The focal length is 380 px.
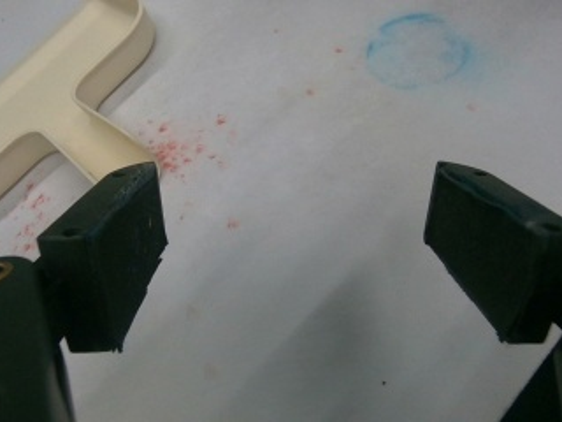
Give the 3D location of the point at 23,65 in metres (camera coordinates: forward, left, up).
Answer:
(0.257, 0.176, 0.099)

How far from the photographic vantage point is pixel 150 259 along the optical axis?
10.0 centimetres

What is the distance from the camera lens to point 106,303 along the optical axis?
0.251 feet

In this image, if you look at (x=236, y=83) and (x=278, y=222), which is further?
(x=236, y=83)

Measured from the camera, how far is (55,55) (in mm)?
254

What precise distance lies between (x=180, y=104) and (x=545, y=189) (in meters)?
0.17

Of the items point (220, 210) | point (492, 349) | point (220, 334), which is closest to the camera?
point (492, 349)

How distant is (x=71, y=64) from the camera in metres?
0.24

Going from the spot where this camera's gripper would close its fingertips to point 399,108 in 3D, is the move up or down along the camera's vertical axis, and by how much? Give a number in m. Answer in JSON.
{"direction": "up", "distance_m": 0.040}

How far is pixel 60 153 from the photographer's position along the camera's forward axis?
20.8cm

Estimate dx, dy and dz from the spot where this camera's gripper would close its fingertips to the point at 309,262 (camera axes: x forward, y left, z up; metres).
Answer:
(0.036, -0.008, -0.024)

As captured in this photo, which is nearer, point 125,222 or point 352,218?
point 125,222

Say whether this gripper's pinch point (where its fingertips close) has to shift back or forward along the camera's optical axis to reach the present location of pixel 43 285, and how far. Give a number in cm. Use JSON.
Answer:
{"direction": "back", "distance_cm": 3.7}

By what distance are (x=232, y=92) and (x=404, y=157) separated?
0.310ft

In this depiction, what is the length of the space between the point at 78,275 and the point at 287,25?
18.4cm

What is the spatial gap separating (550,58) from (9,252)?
260mm

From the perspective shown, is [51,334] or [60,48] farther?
[60,48]

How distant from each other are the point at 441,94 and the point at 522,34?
0.05 meters

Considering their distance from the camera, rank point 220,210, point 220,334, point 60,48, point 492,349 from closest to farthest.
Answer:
point 492,349 → point 220,334 → point 220,210 → point 60,48

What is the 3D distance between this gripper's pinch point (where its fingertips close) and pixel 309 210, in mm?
47

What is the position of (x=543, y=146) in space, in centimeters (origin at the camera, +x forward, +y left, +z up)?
(14.2, -9.8, 2.4)

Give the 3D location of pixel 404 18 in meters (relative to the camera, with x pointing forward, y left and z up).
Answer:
(0.190, -0.062, 0.096)

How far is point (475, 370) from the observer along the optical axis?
0.379 feet

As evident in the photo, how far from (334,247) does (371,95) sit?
0.245 feet

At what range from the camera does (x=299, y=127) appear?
0.17 m

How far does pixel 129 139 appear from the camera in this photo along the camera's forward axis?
0.601 feet

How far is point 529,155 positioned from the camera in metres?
0.14
